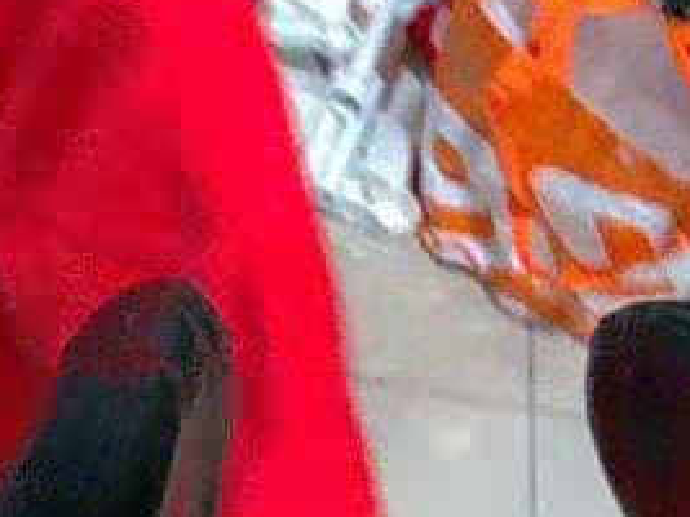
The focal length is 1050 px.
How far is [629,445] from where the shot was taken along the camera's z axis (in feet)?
0.31

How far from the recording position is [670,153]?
906mm

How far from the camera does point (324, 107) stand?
1.07 m

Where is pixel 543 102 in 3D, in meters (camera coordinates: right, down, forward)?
(0.166, -0.132, 0.872)

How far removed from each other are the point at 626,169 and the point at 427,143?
0.22 meters

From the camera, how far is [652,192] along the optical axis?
85.0 centimetres

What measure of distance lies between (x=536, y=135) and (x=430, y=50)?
11.36 inches

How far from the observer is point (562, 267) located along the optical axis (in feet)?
3.14

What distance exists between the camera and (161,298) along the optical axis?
0.302ft

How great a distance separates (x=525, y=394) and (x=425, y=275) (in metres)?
0.16

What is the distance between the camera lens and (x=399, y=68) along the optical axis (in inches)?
45.30

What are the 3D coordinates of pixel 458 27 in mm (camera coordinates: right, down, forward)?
(101, -209, 933)

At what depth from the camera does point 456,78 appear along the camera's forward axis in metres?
0.95

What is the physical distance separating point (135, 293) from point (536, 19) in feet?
2.94

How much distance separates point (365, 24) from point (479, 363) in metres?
0.38

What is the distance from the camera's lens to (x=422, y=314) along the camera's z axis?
3.442 feet

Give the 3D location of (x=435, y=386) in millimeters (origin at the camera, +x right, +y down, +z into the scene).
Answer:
(86, 123, 1009)
